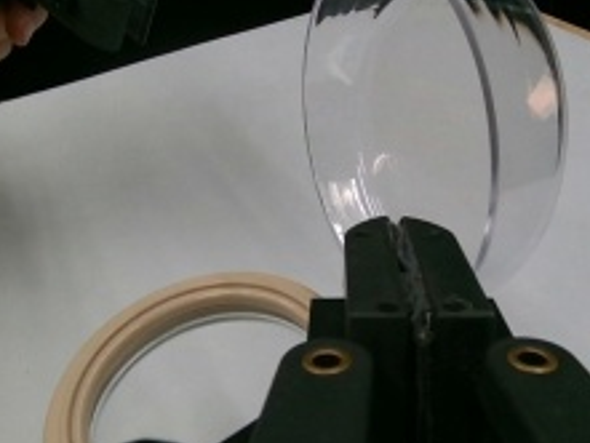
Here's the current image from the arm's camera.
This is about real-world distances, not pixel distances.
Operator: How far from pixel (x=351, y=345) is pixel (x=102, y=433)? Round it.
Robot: 0.21 meters
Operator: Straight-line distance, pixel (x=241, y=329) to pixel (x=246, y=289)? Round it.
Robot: 0.11 meters
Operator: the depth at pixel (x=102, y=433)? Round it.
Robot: 0.25 meters
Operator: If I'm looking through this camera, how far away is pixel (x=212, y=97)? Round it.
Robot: 0.46 meters
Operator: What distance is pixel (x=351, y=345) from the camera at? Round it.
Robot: 0.07 meters
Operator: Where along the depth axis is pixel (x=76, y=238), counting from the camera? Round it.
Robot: 0.35 meters
